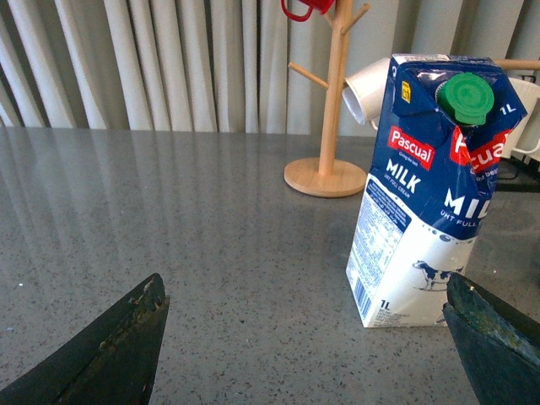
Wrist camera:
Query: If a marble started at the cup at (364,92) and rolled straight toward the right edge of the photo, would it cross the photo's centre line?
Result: no
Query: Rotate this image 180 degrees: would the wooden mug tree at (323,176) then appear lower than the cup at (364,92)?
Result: no
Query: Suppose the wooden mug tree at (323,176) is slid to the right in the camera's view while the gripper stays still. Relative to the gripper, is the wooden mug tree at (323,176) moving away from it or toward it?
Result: away from it
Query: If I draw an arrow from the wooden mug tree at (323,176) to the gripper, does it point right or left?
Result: left
